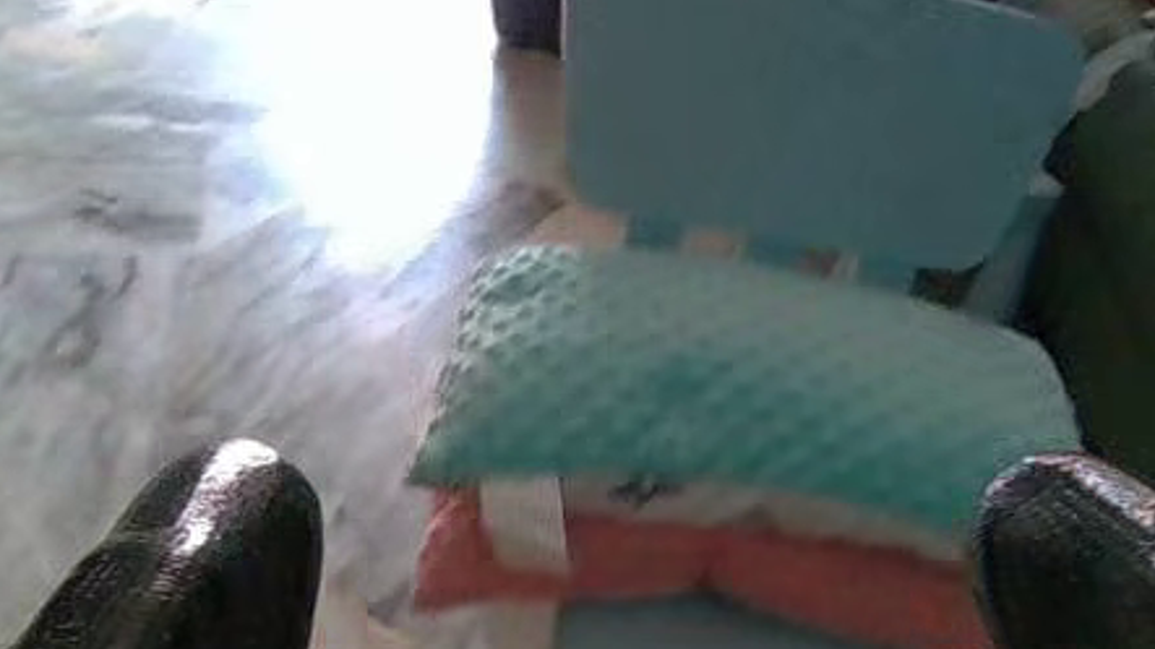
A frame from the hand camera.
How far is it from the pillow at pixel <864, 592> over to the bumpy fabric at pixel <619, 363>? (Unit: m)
0.231 m
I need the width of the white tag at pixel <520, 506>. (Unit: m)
0.048 m
